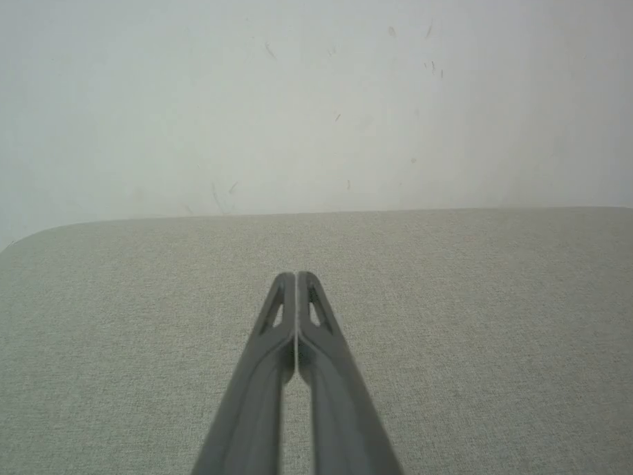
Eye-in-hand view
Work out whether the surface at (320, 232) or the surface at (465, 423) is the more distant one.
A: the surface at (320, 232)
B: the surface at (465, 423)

A

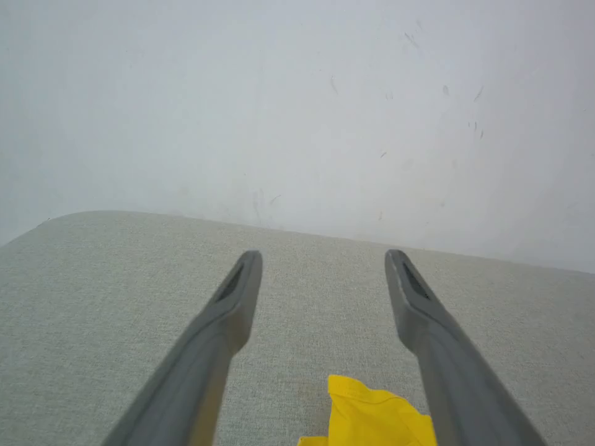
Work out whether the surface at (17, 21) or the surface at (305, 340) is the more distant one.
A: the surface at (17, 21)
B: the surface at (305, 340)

A

